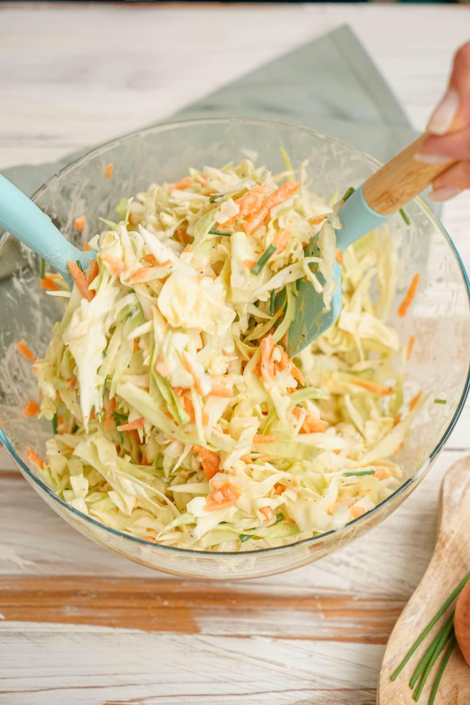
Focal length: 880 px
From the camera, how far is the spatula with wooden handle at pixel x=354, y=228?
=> Approx. 46.0cm.
